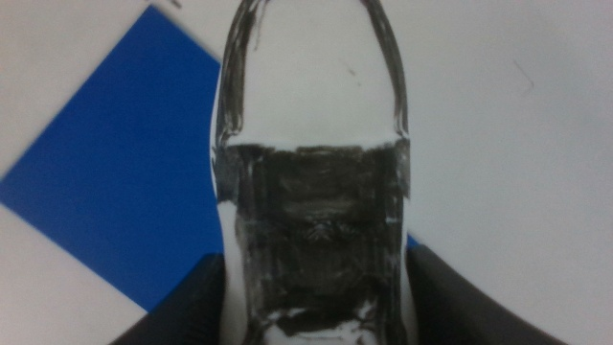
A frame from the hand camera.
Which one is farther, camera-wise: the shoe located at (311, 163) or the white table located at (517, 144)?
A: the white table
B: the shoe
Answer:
A
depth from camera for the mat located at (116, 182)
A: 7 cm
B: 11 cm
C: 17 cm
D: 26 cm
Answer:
C
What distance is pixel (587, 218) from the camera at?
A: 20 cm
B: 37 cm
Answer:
A
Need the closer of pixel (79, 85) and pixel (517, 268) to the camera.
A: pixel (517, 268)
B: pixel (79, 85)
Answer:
B
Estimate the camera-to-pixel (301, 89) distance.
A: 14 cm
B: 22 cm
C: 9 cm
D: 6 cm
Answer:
C
